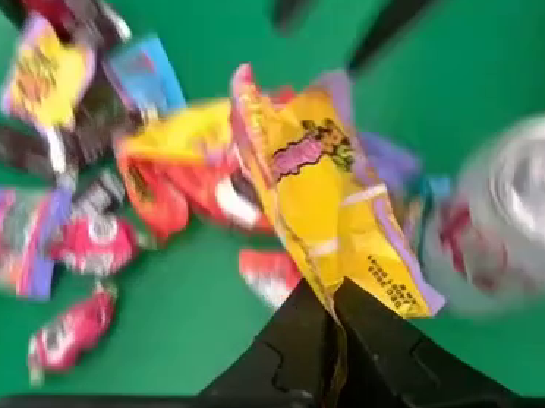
- Looking from the camera, how much further away is the point at (93, 341) than the yellow crinkly candy packet at pixel (324, 201)?
- The point at (93, 341) sits deeper in the scene than the yellow crinkly candy packet at pixel (324, 201), by 0.171 m.
- Looking from the camera, how much further away is the point at (60, 132) than the point at (399, 372)?
- The point at (60, 132) sits deeper in the scene than the point at (399, 372), by 0.244 m.
- Looking from the camera, how much further away is the point at (346, 37) than the point at (500, 274)?
- The point at (346, 37) sits deeper in the scene than the point at (500, 274), by 0.163 m.
- What's the distance from my viewpoint to the point at (437, 189)?
- The z-distance from the camera to the point at (437, 189) is 0.285 m.
- What depth does the camera see the point at (136, 111) at?
- Seen from the camera, the point at (136, 111) lies at a depth of 0.318 m.
- Distance between the yellow crinkly candy packet at pixel (324, 201) and the point at (500, 274) please
- The estimated distance from the point at (500, 274) to the yellow crinkly candy packet at pixel (324, 201) is 0.116 m.
- Estimate, in the real 3D scene, the distance from the point at (93, 341) to the point at (60, 132).
- The direct distance between the point at (93, 341) and the point at (60, 132) works out to 0.135 m.
- what is distance between the point at (399, 372) and the point at (136, 111)
- The point at (399, 372) and the point at (136, 111) sit about 0.290 m from each other.
